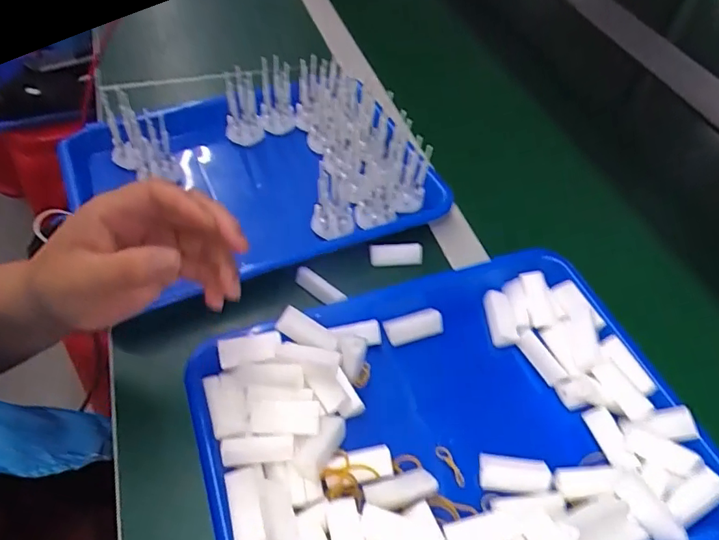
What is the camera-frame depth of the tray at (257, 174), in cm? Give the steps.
Opposite edges: (69, 206), (393, 119)
Real size parallel to the image plane ≈ 32.0 cm
Apparent size = √((393 - 69)² + (206 - 119)²) = 335 px
Focal length ≈ 510 px
Depth = focal length · real size / apparent size = 510 · 32.0 / 335 = 48.7 cm
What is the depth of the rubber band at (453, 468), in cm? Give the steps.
Opposite edges: (436, 446), (464, 485)
Real size parallel to the image plane ≈ 3.3 cm
Apparent size = √((464 - 436)² + (485 - 446)²) = 48 px
Depth = focal length · real size / apparent size = 510 · 3.3 / 48 = 35.1 cm
